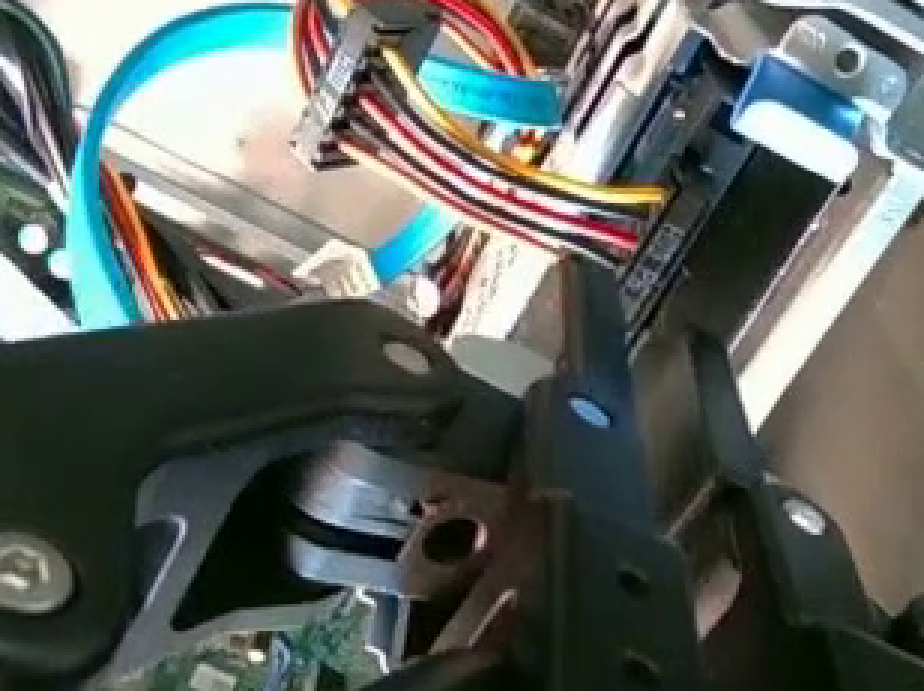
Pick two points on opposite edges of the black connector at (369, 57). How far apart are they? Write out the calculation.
Physical size ≈ 2.6 cm
Edge pixels: (299, 156), (411, 1)
Size in the image = sqrt((411 - 299)^2 + (156 - 1)^2) = 191 px
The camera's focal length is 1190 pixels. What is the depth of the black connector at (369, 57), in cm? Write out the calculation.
Distance from the camera = focal length * physical size / size in the image = 1190 * 2.6 / 191 = 16.2 cm
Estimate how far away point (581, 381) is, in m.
0.13
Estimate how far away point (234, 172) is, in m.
0.32
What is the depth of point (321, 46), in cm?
16.3
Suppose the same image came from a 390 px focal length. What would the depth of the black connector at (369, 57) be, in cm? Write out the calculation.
Distance from the camera = focal length * physical size / size in the image = 390 * 2.6 / 191 = 5.3 cm
